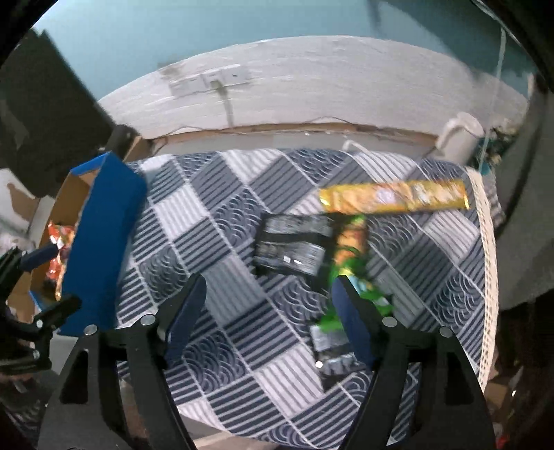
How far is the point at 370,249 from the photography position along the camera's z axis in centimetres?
25.3

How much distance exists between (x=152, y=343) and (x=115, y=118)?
1.300m

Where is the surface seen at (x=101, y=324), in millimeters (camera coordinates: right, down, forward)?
(-274, 165, 241)

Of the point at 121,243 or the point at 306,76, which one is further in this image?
the point at 306,76

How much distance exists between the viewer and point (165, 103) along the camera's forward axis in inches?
30.45

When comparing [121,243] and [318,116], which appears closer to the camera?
[121,243]

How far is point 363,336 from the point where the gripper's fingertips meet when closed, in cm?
7.0

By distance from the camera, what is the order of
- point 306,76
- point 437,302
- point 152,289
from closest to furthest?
point 437,302 → point 152,289 → point 306,76

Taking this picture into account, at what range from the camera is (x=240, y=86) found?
2.223 feet

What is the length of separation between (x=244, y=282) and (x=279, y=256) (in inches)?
2.67

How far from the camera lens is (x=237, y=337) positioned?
240mm

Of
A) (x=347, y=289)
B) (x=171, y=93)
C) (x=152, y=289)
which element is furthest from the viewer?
(x=171, y=93)

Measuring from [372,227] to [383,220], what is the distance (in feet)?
0.065

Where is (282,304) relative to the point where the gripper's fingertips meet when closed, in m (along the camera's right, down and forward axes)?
(0.016, 0.062, 0.122)

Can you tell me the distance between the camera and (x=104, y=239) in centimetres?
26.8

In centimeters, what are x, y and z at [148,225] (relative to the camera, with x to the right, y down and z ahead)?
(-19.8, 0.1, 31.4)

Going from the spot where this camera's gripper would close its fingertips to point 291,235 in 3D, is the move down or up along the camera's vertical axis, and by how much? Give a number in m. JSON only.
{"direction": "up", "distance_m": 0.024}

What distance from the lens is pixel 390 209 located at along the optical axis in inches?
9.26

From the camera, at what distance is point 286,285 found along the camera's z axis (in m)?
0.260

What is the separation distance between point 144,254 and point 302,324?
0.254 meters

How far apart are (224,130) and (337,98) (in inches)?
20.40

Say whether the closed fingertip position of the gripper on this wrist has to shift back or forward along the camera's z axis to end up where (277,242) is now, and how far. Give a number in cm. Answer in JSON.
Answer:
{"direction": "forward", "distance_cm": 11.8}

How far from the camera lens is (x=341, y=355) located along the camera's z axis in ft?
0.598

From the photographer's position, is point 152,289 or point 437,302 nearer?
point 437,302

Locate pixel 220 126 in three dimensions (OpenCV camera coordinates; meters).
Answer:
(-0.220, -0.451, 0.893)

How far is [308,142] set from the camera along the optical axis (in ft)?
2.630

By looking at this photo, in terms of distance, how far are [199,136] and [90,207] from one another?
2.706 feet
